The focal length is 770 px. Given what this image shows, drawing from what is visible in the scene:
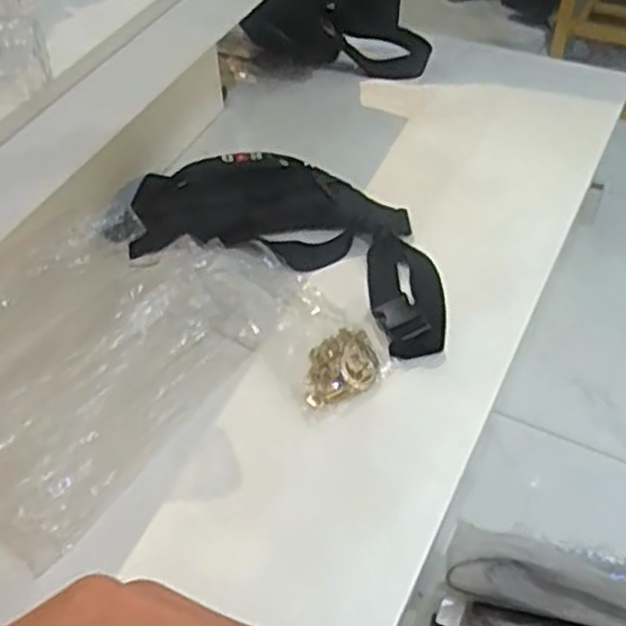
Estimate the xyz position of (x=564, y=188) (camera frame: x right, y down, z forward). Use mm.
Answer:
(332, -165, 1029)

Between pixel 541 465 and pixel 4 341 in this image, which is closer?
pixel 4 341

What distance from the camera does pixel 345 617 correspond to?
2.097 ft

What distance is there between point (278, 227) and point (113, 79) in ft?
0.90

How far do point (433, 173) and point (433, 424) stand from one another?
0.43 meters

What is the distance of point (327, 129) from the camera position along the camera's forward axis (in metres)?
1.18

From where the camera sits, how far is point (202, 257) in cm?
90.0

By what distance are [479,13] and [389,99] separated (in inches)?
43.78

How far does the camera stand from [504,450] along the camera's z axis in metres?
1.13

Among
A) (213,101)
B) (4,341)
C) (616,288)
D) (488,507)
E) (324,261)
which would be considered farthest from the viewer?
(616,288)

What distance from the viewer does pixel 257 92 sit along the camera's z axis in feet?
4.07

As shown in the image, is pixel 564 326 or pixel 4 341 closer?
pixel 4 341

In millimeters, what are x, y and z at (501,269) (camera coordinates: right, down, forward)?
(224, -52, 925)

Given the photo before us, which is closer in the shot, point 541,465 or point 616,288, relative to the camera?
point 541,465

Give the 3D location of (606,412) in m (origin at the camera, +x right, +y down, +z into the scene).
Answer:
(0.439, 0.149, 1.165)

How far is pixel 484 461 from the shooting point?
43.95 inches

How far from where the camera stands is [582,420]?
1.16 metres

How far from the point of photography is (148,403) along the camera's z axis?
805mm

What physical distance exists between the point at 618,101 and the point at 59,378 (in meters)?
0.90

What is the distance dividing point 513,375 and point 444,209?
0.33 metres

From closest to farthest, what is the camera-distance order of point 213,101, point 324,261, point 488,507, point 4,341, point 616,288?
point 4,341 → point 324,261 → point 488,507 → point 213,101 → point 616,288

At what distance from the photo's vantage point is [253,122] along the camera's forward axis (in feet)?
3.87

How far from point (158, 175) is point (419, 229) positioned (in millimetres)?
370
